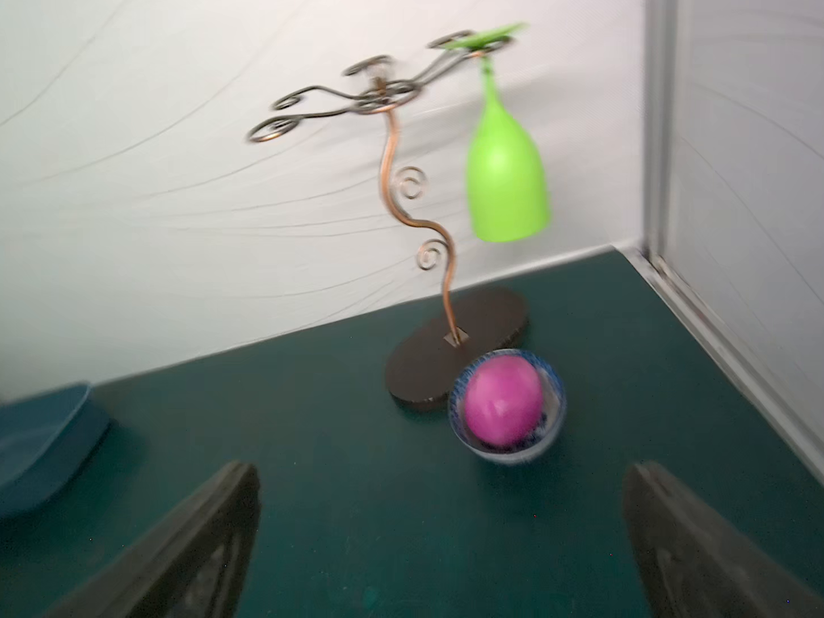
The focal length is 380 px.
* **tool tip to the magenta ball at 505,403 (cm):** 28.3
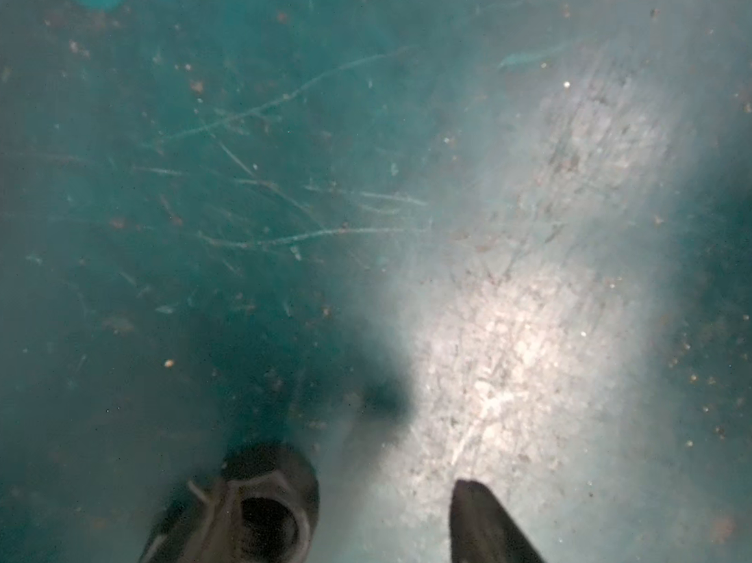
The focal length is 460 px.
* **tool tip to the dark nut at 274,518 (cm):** 2.0
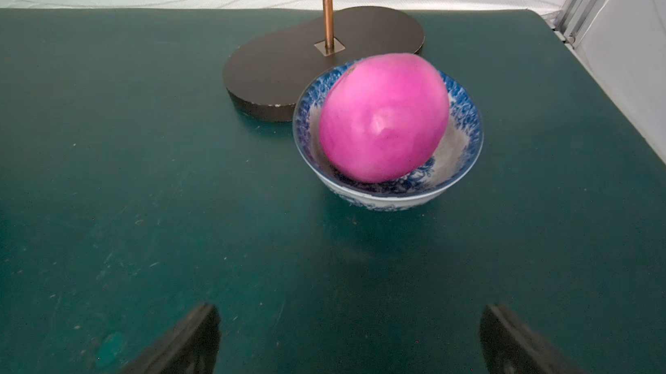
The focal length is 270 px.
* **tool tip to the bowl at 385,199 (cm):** 7.0
